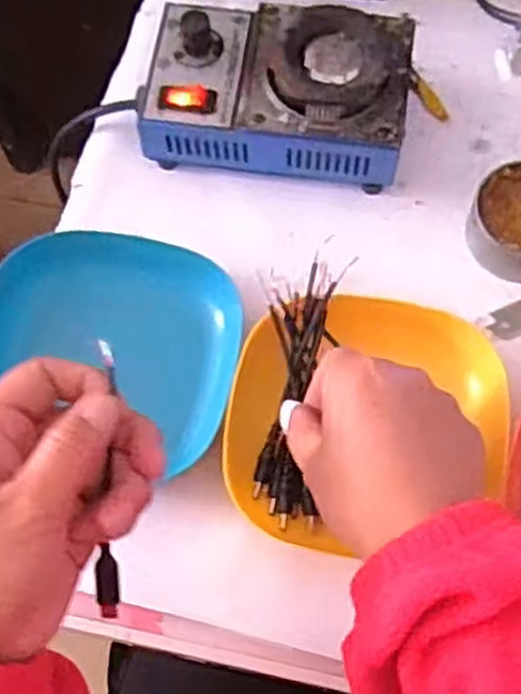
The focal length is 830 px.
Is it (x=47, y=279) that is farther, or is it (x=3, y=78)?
(x=3, y=78)

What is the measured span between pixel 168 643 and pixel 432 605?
0.16 m

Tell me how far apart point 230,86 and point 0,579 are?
32.0cm

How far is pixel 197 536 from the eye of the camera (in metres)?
0.42

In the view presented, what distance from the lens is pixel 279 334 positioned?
43.7 cm

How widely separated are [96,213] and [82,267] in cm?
6.4

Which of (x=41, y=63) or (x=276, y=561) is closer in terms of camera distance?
(x=276, y=561)

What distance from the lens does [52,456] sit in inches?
11.99

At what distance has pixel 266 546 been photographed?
0.42m

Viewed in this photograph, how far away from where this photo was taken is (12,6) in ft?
3.13

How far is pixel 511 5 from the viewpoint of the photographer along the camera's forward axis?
0.57 meters

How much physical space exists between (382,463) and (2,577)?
0.510 ft

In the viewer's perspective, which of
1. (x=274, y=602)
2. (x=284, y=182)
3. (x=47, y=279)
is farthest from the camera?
(x=284, y=182)

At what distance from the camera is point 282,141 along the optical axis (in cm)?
49.0

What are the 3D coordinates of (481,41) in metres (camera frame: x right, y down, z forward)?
(0.143, -0.194, 0.561)

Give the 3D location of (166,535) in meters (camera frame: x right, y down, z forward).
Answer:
(-0.049, 0.098, 0.423)

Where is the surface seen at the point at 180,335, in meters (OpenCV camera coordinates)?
(-0.044, -0.005, 0.458)

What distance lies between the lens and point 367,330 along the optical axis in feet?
1.46

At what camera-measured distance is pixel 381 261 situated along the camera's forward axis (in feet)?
1.64

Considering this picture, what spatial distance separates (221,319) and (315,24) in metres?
0.17

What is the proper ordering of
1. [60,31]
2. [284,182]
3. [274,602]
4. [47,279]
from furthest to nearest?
[60,31] > [284,182] > [47,279] > [274,602]

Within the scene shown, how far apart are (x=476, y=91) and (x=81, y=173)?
0.824 ft

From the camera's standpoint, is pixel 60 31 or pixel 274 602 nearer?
pixel 274 602
